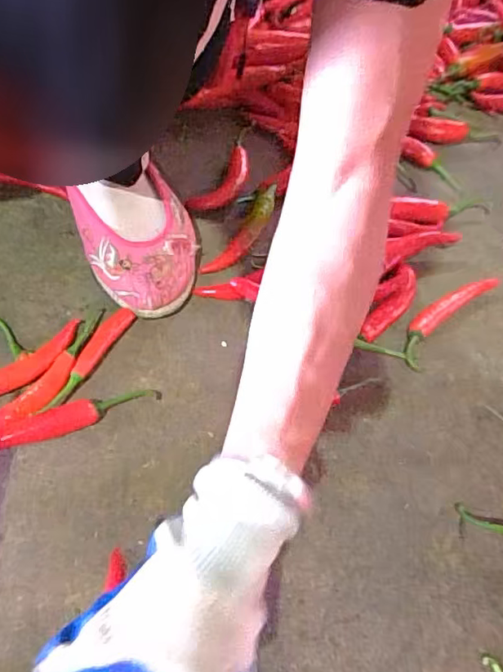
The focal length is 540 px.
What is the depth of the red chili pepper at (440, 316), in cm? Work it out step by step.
Opposite edges: (495, 277), (409, 364)
True span ≈ 10.1 cm
Span in pixels = √((495 − 409)² + (364 − 277)²) = 122 px
Distance = focal length × true span ÷ span in pixels = 540 × 10.1 ÷ 122 = 44.7 cm
